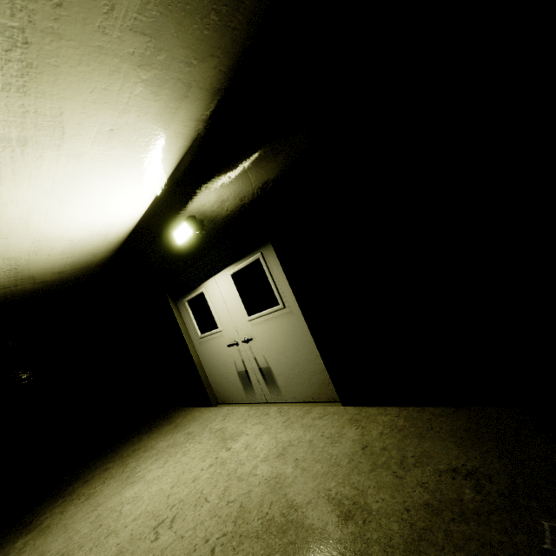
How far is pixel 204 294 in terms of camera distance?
4.69 metres

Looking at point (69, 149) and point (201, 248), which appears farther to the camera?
point (201, 248)

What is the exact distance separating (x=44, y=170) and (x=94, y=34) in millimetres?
1503

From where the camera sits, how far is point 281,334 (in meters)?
3.75

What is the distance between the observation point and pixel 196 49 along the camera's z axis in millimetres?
2141

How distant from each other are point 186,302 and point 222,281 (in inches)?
50.9

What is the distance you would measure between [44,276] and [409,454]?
624 cm

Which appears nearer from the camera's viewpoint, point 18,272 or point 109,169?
point 109,169

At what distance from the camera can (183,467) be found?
343 cm

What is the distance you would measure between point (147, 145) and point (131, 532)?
381 centimetres

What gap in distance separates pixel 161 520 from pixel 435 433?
259cm

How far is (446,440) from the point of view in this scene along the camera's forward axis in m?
2.08

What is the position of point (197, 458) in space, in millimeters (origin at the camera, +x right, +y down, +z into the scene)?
(-1016, 2280, 3516)

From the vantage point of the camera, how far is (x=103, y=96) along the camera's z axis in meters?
2.20

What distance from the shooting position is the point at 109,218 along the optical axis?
13.4ft

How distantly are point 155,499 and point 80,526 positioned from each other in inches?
38.6

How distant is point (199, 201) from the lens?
400 cm

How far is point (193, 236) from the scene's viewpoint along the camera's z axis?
4.19 meters

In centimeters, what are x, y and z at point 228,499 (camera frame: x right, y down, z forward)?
(-45, 198, 248)

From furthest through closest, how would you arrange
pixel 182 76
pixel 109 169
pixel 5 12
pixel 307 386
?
pixel 307 386 → pixel 109 169 → pixel 182 76 → pixel 5 12

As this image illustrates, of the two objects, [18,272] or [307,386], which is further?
[18,272]

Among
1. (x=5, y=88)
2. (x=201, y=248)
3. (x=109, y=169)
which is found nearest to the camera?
(x=5, y=88)

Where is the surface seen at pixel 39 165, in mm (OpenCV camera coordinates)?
(-2218, -1046, 2586)
